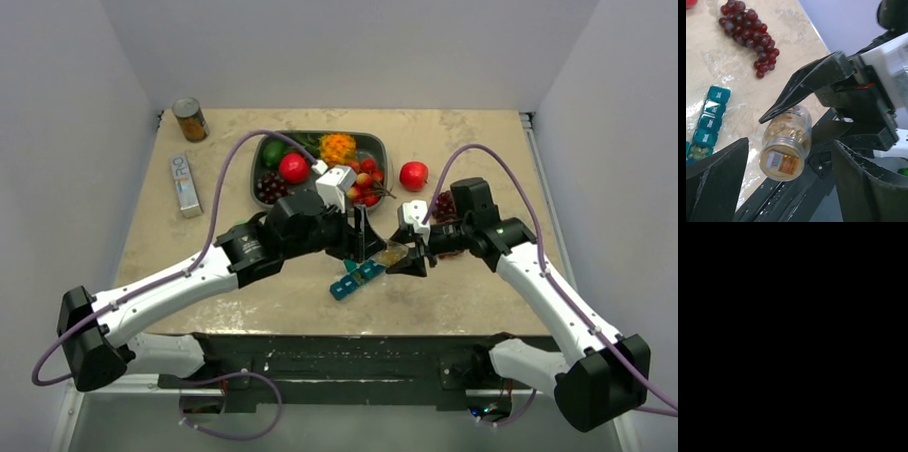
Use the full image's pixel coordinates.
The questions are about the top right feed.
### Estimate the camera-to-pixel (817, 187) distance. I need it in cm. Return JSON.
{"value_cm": 46.2}

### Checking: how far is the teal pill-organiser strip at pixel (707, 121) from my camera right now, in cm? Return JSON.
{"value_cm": 33.2}

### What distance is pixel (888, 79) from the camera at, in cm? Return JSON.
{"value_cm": 14.3}

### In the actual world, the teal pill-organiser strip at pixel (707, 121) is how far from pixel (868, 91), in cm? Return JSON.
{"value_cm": 29.1}

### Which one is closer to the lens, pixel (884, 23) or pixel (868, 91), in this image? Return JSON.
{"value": "pixel (868, 91)"}

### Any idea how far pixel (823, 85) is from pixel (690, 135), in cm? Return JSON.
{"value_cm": 28.5}

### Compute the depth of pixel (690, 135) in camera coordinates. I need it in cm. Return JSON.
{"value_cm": 33.1}

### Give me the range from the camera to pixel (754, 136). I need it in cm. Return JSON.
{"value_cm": 40.4}

